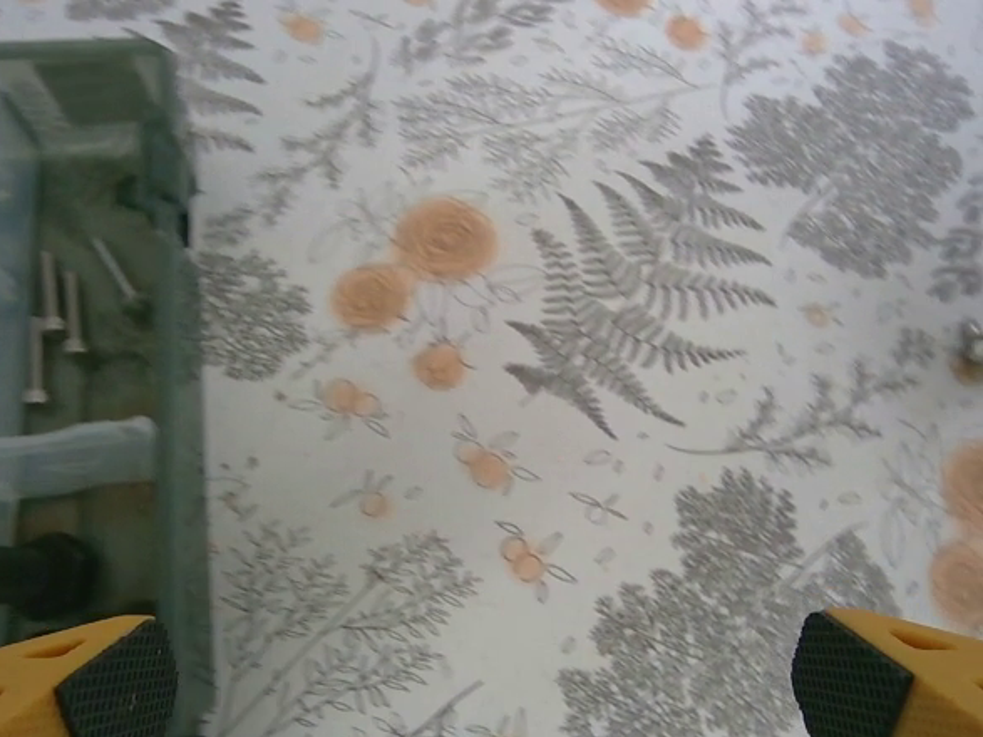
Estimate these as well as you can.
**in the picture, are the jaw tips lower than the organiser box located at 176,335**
yes

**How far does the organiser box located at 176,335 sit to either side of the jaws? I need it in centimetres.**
left 9.3 cm

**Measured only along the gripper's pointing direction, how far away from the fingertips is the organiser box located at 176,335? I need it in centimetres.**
12.1 cm

